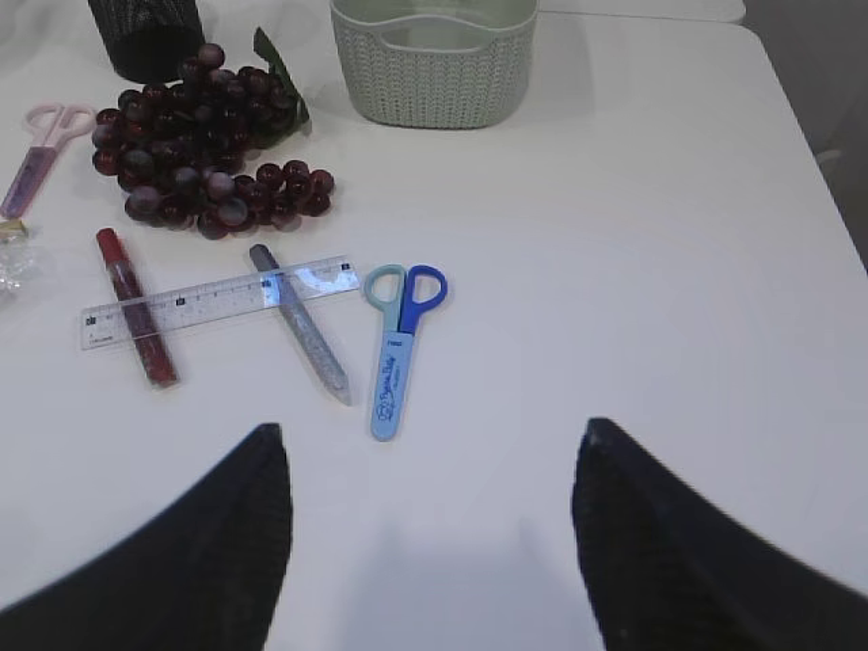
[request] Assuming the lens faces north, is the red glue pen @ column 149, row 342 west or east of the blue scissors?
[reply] West
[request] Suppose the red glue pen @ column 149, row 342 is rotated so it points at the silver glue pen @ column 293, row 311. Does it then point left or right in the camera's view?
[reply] Right
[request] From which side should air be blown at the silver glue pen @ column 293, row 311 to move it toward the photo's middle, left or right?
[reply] Left
